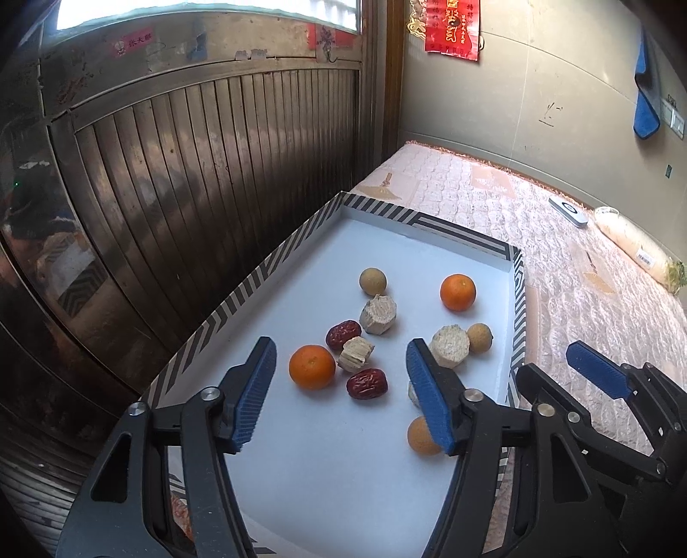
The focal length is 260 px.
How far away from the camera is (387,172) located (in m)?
0.448

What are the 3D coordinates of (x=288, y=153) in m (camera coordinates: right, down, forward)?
(-0.086, -0.213, 0.403)

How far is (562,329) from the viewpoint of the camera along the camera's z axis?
0.209 metres

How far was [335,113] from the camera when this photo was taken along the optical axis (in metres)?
0.488

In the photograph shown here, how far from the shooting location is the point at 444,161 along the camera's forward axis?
516 millimetres

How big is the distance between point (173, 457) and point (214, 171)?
0.305 m

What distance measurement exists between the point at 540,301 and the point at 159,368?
0.466 metres

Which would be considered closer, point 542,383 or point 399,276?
point 542,383

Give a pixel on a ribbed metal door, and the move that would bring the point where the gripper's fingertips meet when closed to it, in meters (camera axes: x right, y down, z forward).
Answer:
[172, 171], offset (-0.179, -0.152, 0.094)

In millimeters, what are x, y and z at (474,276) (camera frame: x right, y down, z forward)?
(146, -5, 261)

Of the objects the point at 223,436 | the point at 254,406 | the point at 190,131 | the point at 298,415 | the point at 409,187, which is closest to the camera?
the point at 223,436

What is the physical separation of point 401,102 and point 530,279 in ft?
2.309

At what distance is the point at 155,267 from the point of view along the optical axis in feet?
0.794

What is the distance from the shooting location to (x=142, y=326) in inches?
9.20

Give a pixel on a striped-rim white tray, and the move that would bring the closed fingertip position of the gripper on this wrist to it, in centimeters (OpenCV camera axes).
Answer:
(265, 275), offset (-6.5, -4.0, 9.6)

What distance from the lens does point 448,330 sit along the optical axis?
0.191 metres

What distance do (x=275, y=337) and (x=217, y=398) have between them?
0.139 m

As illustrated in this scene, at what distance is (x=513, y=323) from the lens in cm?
20.1

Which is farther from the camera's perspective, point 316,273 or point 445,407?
point 316,273
